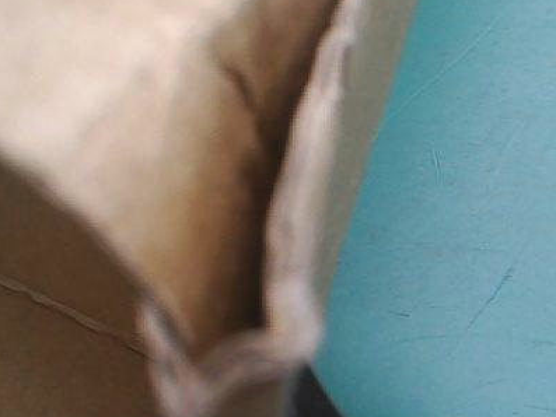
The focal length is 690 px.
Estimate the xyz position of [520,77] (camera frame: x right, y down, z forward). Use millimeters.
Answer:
(95, -52, 282)

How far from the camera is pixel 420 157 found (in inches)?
10.64

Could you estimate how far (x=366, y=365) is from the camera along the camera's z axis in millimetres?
230

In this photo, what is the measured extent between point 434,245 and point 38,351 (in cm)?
14.2

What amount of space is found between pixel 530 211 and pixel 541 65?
69mm

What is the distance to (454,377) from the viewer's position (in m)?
0.22

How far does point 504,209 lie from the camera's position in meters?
0.25

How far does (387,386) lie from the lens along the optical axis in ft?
0.74

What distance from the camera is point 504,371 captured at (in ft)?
0.73

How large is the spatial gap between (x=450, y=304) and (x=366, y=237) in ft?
0.13

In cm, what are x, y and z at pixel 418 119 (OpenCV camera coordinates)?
(5.6, -3.5, 28.0)

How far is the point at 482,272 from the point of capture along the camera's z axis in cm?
24.1

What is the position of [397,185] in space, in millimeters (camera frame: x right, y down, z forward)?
(45, -9, 265)

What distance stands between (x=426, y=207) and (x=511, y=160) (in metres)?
0.04

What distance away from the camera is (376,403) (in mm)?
223

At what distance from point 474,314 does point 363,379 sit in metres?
0.04

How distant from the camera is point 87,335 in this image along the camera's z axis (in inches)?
9.18

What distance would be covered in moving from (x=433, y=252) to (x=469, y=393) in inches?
2.01
